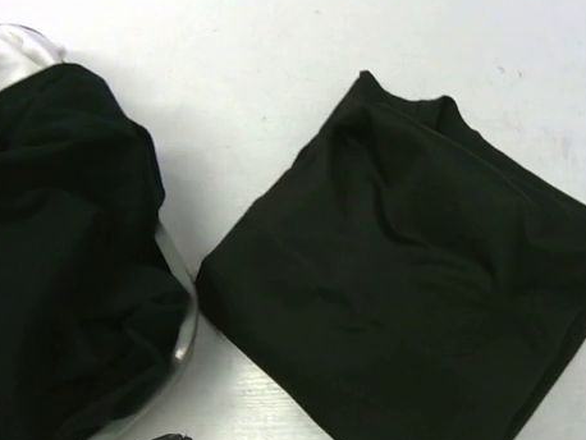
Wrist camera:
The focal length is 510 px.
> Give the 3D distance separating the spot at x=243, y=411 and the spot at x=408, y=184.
Somewhere around 7.2 in.
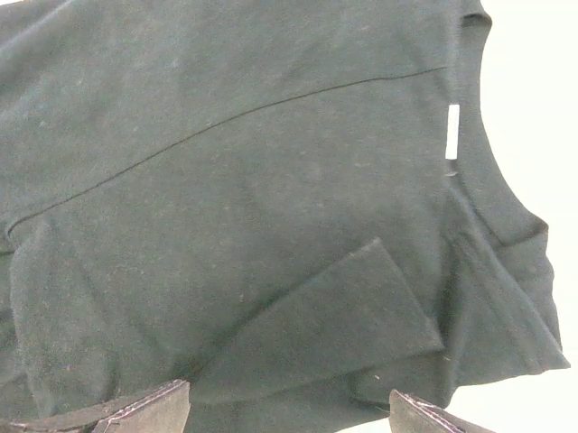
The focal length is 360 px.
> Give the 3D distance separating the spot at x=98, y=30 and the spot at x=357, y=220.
Somewhere around 6.0 in.
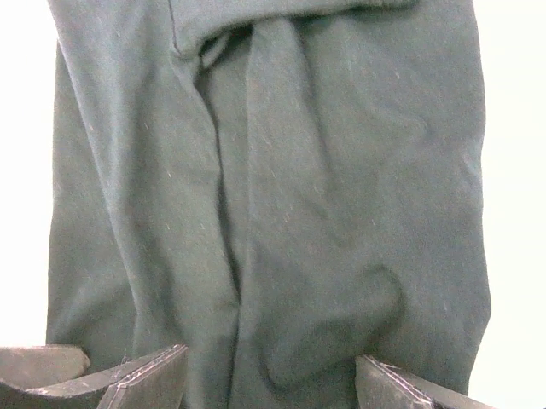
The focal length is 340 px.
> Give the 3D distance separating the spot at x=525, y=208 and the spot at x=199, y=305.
Somewhere around 5.8 in.
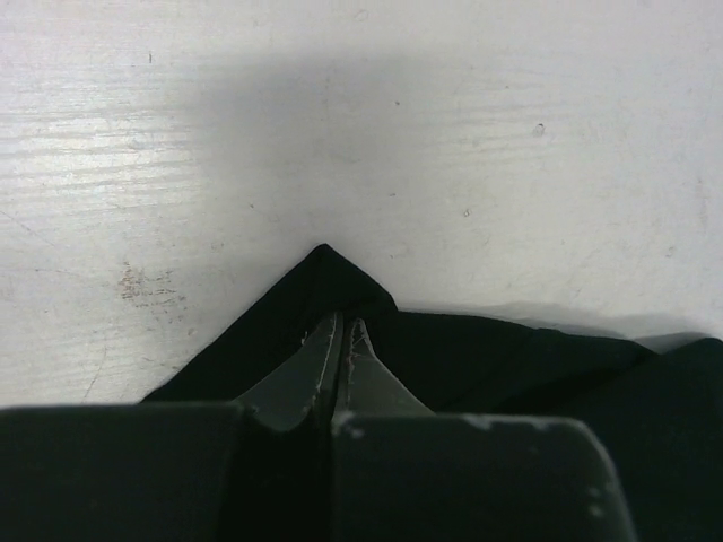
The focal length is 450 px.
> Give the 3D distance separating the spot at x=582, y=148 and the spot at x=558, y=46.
Somewhere around 1.4 in.
